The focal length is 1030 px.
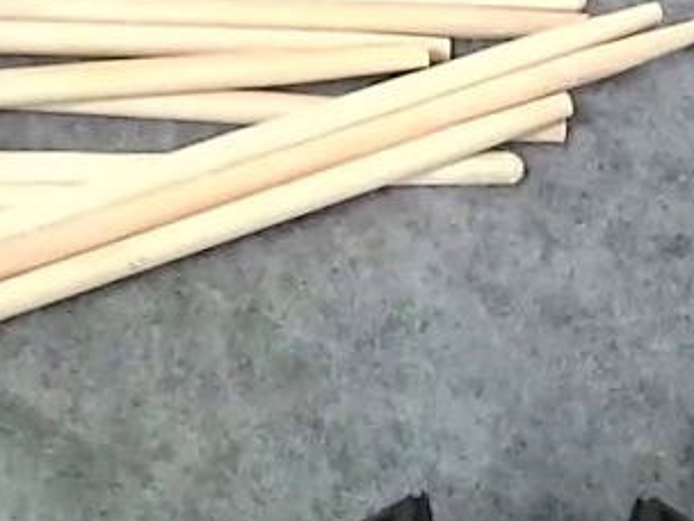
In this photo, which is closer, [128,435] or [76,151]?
[128,435]

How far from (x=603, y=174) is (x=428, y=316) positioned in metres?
0.040

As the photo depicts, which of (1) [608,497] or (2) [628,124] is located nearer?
(1) [608,497]

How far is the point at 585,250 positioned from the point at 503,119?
0.087 ft

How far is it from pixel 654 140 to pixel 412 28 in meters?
0.046

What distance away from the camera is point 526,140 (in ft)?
0.589

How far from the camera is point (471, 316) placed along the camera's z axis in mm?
167

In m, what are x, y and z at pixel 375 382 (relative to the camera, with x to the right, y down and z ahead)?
(0.004, 0.019, 0.164)

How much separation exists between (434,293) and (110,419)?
0.176 ft

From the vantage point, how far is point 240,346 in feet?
0.548

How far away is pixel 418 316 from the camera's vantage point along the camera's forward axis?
16.8 centimetres

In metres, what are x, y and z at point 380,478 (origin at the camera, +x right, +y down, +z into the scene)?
(0.005, 0.033, 0.157)

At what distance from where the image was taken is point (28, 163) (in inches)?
7.01

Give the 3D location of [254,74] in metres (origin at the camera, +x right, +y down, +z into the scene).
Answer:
(-0.015, -0.031, 0.181)

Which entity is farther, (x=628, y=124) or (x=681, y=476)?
(x=628, y=124)

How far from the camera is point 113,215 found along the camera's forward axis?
175mm

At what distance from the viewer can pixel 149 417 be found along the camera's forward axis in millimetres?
163

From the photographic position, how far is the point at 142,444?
0.161 m

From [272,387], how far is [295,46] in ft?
0.193

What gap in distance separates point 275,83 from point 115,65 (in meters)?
0.026

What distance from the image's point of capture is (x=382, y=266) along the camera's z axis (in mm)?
172
